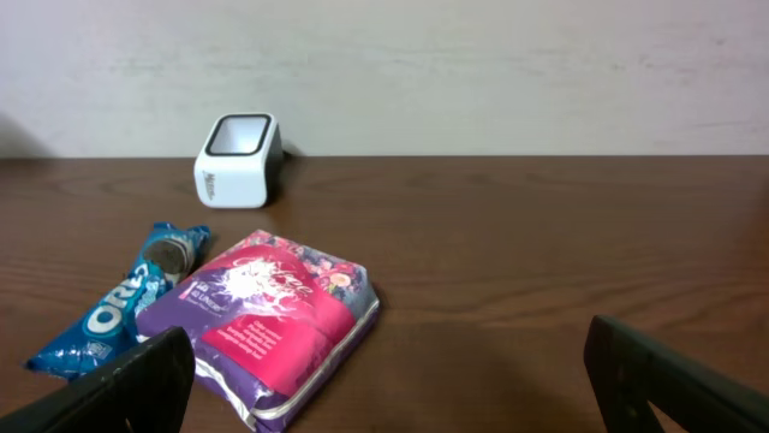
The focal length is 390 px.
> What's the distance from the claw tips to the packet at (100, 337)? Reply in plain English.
From the end effector fingertips to the packet at (100, 337) it is 27.5 cm.
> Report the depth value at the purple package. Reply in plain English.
The z-distance from the camera to the purple package is 25.5 cm.
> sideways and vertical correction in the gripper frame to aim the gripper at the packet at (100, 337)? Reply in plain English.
The in-plane displacement from the gripper axis to the packet at (100, 337) amounts to 20.2 cm left and 12.3 cm down.
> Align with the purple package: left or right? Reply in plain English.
The purple package is positioned to the gripper's left.
